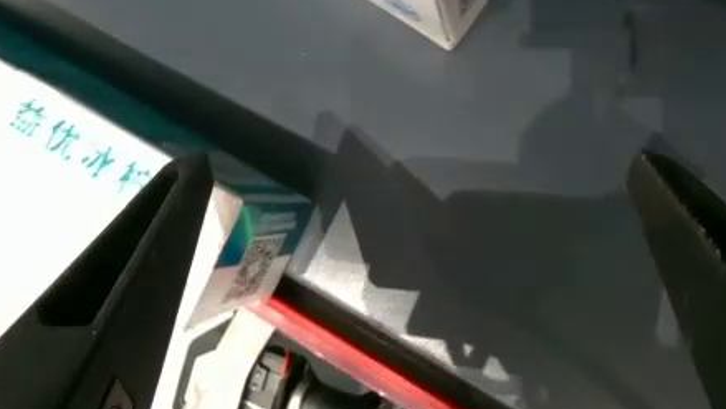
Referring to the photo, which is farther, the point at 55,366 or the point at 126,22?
the point at 126,22

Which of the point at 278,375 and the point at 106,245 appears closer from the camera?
the point at 106,245

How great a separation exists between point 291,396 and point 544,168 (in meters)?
0.89

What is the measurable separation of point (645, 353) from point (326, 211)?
114mm

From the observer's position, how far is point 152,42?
0.677 ft

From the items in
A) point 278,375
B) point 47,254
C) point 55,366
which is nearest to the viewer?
point 55,366

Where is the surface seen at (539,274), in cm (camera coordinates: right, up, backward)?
(5.9, -2.3, -17.8)

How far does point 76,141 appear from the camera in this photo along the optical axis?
0.16 m

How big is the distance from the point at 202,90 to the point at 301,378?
0.84 meters

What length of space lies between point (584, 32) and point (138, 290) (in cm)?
16.1

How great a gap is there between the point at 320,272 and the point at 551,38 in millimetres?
114

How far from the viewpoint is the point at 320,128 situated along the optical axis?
0.637 ft

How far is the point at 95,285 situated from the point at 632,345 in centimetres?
15.7

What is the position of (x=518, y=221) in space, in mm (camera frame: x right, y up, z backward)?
(52, -6, -181)

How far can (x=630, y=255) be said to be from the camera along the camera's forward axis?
17.3 centimetres

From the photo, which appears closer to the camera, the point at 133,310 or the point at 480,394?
the point at 133,310

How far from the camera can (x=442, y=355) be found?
0.601 ft

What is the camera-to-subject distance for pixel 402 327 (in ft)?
0.61

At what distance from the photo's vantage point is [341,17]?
0.20m

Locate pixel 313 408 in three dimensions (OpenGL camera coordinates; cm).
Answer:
(-8.6, -35.7, -96.4)

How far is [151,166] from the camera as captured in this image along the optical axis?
0.495ft

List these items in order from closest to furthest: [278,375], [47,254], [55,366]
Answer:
[55,366], [47,254], [278,375]

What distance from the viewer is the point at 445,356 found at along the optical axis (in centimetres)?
18.3
